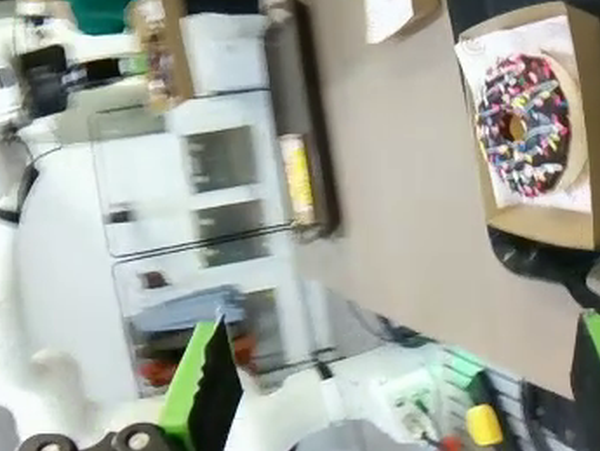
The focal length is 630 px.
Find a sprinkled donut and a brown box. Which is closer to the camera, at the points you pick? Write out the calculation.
Sprinkled donut: pixel (524, 133), depth ≈ 39.3 cm
Brown box: pixel (153, 14), depth ≈ 68.1 cm
Compare the depths: 39.3 < 68.1
Closer to the camera: sprinkled donut
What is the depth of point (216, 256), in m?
4.25
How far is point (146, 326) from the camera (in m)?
3.90
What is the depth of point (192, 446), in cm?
9.9
